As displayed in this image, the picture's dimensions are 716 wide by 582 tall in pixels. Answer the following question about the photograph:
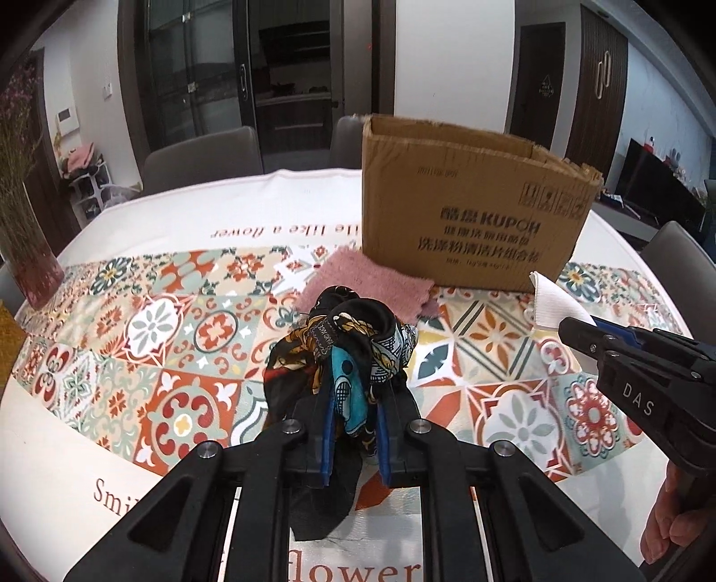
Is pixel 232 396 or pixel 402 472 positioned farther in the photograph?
pixel 232 396

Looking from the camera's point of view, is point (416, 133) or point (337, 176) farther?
point (337, 176)

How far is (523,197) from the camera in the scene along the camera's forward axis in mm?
194

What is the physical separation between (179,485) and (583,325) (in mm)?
204

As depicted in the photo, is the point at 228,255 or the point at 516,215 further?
the point at 228,255

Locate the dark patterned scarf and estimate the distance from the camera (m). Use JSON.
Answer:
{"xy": [354, 354], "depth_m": 0.096}

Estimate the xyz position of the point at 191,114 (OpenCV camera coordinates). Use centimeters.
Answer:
(-93.7, -109.1, 108.7)

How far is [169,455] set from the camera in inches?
6.18

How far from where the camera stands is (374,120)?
10.96 inches

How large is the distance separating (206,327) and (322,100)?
3228mm

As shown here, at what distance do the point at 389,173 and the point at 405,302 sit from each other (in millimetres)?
113

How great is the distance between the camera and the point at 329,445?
0.236 ft

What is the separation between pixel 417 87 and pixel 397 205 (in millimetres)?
1221

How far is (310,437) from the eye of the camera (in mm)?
73

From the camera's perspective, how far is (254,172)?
57.1cm

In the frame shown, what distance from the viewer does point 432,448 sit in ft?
0.219

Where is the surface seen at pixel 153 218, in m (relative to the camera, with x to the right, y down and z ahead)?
(-0.423, -0.181, 0.444)

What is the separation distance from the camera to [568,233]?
0.209 meters
